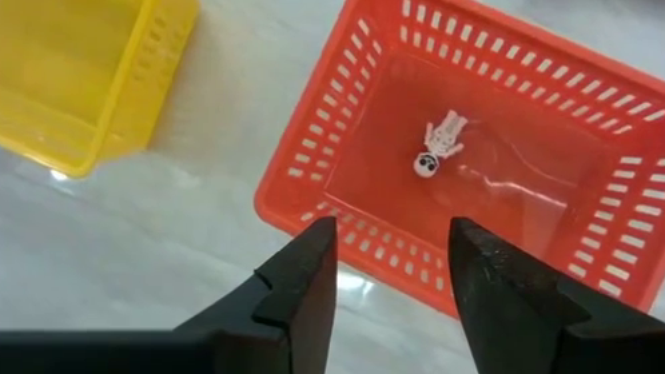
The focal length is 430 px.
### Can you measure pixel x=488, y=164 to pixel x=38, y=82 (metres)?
Between pixel x=488, y=164 and pixel x=38, y=82, the distance is 0.255 m.

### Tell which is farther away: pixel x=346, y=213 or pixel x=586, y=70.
Looking at pixel x=346, y=213 and pixel x=586, y=70, the one further back is pixel x=346, y=213.

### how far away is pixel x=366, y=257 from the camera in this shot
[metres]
In camera coordinates, pixel x=366, y=257 has a depth of 0.180 m.

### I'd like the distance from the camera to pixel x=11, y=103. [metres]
The depth of pixel x=11, y=103 is 0.253 m.

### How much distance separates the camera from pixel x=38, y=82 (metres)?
From where the picture was taken, pixel x=38, y=82 is about 0.257 m away.

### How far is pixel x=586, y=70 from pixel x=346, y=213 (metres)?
In the real scene, pixel x=586, y=70 and pixel x=346, y=213 are separated by 0.126 m, point to point.

